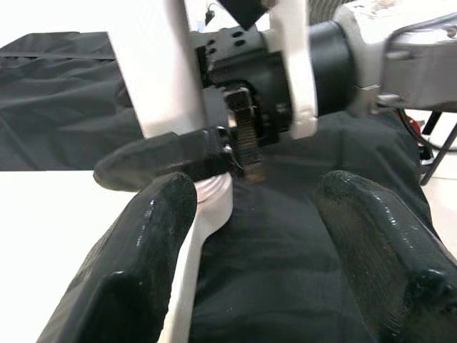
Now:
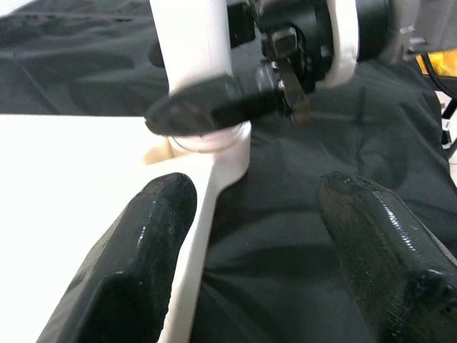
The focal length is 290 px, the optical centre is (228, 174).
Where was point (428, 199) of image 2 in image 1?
hidden
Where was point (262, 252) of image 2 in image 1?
[248, 298]
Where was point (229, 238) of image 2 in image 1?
[215, 285]
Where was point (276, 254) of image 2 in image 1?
[262, 299]
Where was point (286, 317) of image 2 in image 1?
out of view
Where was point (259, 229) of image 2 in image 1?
[244, 274]
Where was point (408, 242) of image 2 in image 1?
on the gripper
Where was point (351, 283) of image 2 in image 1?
on the gripper
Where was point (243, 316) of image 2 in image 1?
out of view
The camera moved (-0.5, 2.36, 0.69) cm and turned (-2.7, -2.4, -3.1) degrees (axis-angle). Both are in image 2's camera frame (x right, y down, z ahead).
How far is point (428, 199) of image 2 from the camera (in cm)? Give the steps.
Match in image 1: hidden, so can't triangulate
Estimated depth ≈ 21.7 cm
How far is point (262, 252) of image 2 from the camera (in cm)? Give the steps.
Match in image 1: (248, 298)
Lens distortion: small
With the camera's turn undone = (248, 298) rotated by (2.7, 2.4, 3.1) degrees = (253, 284)
Shift in y = 284 − 252 = 32 px
Pixels from centre = 284 − 174 = 110 px
Depth = (focal length × move down − pixels from centre × move ahead) / shift = (290 × 2.36 − 110 × 0.69) / 32 = (684.4 − 75.9) / 32 = 608.5 / 32 = 19.0 cm
